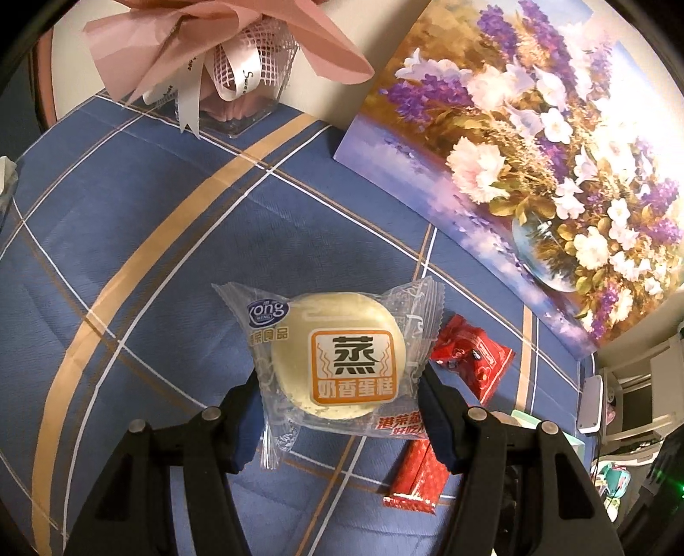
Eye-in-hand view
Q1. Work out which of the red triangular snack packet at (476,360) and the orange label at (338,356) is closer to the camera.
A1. The orange label.

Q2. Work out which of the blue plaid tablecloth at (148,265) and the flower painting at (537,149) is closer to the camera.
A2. The blue plaid tablecloth.

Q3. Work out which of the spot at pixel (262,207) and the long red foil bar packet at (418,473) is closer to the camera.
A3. The long red foil bar packet at (418,473).

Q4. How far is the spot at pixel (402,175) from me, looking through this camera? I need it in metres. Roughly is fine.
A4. 0.29 m.

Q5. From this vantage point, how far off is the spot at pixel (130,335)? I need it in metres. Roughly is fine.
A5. 0.15 m.

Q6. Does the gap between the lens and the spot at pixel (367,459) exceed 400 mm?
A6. No.

